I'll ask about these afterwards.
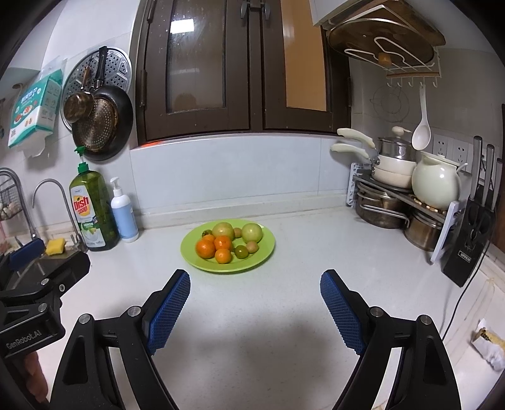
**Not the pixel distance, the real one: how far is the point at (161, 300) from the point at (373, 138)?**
77.4 centimeters

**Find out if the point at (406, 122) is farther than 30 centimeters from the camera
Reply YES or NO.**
YES

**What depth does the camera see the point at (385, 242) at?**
45.3 centimeters

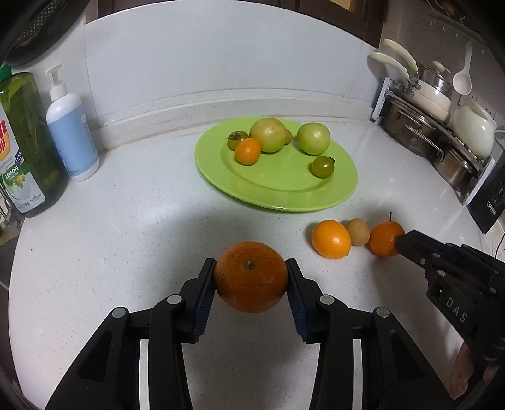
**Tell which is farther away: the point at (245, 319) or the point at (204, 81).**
the point at (204, 81)

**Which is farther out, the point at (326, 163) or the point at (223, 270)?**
the point at (326, 163)

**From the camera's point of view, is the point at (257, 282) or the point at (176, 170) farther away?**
the point at (176, 170)

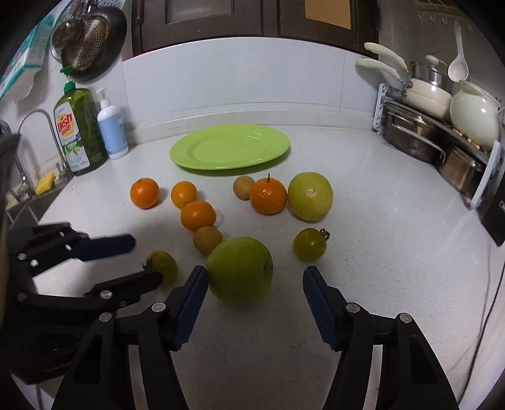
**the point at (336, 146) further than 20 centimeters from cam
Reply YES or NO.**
YES

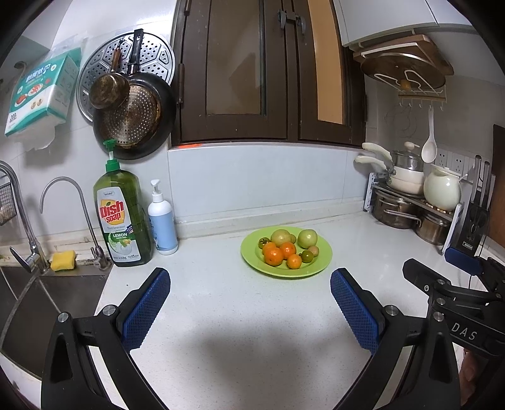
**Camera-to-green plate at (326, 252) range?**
43.2 centimeters

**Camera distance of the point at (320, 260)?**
41.3 centimeters

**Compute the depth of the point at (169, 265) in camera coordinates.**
41.4 centimeters

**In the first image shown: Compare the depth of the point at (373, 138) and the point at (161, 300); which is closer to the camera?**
the point at (161, 300)

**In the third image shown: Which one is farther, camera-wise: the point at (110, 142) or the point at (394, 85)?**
the point at (394, 85)

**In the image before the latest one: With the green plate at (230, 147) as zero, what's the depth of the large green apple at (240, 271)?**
-24.1 centimeters

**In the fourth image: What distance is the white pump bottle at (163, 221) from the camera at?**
41.6 centimeters

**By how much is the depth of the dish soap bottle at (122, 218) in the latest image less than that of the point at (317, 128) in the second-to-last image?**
11.9 centimeters

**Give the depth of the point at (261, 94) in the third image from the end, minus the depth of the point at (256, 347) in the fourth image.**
10.3 centimeters

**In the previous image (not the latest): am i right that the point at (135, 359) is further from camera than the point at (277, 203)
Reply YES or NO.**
NO

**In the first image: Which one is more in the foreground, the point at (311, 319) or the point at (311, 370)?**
the point at (311, 370)

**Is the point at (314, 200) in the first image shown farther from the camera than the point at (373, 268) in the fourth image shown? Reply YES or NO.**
YES

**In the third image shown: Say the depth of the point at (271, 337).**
12.0 centimeters

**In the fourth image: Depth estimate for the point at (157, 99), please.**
35.0 centimeters

